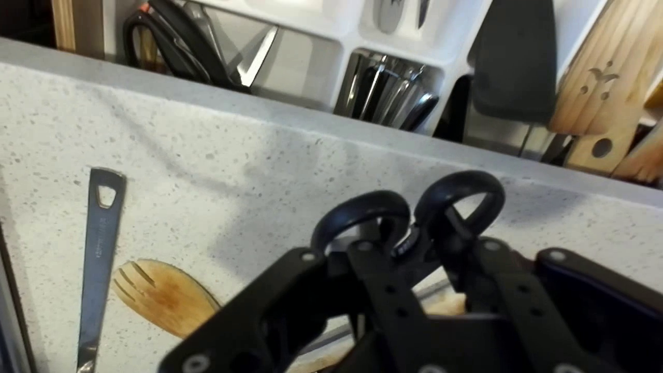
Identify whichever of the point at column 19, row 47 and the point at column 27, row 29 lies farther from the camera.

point at column 27, row 29

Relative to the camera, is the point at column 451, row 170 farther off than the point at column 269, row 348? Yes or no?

Yes.

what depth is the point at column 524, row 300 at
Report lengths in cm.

9.2

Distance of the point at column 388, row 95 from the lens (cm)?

34.9

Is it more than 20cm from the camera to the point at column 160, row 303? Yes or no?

Yes.

